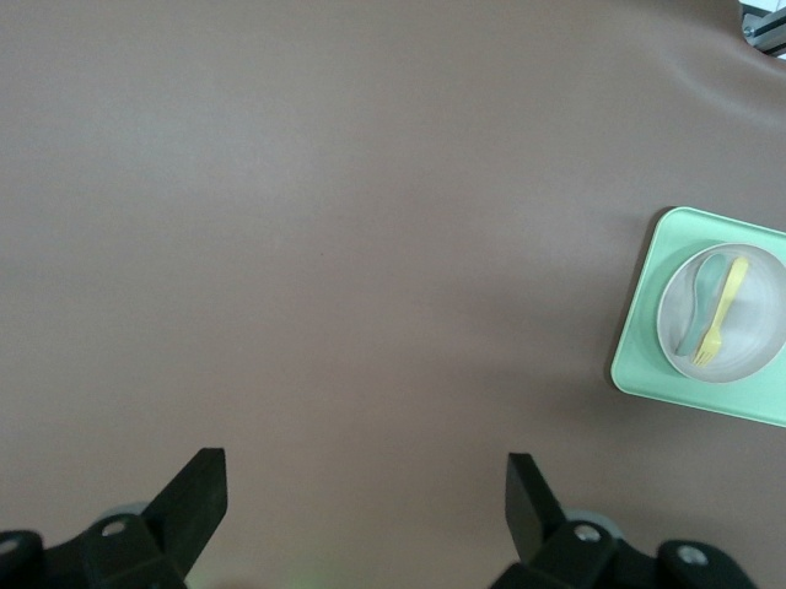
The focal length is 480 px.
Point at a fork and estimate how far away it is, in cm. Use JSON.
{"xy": [708, 350], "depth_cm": 65.6}
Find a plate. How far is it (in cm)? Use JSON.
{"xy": [754, 325], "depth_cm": 66.1}
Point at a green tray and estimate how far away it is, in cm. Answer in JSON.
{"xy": [642, 373], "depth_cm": 67.0}
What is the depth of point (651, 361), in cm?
66.7
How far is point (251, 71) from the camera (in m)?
0.575
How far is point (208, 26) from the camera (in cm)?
56.3
